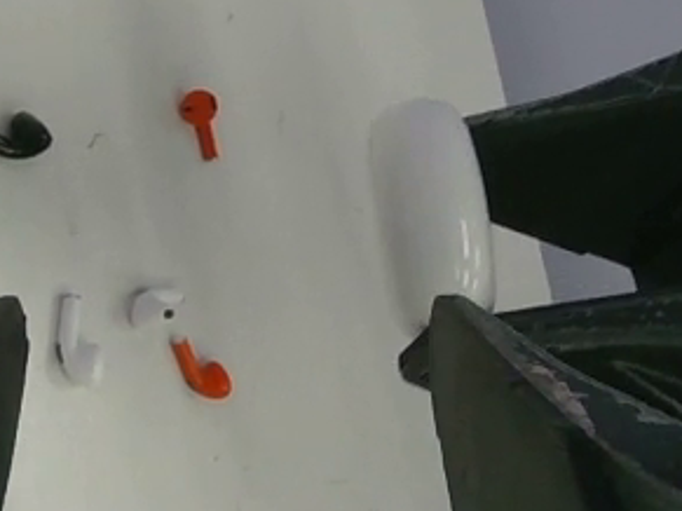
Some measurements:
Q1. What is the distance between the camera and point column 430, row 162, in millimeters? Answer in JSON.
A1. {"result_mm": 166}

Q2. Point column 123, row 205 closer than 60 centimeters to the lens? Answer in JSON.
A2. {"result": true}

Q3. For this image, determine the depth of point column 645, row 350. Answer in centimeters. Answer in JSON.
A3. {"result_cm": 17.2}

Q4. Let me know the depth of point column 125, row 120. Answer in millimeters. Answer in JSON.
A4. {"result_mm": 355}

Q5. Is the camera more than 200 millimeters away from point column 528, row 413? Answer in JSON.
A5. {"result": false}

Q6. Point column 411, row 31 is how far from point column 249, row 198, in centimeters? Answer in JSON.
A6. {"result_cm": 25.9}

